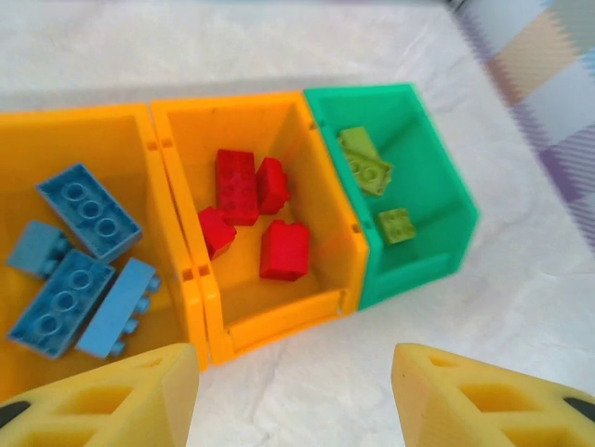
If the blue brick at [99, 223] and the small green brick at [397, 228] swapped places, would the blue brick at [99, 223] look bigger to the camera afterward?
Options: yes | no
no
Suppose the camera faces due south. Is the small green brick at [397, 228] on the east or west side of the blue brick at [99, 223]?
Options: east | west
west
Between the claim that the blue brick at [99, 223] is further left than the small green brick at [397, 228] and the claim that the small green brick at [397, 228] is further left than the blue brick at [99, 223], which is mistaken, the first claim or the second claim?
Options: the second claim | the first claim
the second claim
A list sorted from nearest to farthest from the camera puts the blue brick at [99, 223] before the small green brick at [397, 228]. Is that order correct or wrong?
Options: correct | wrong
correct
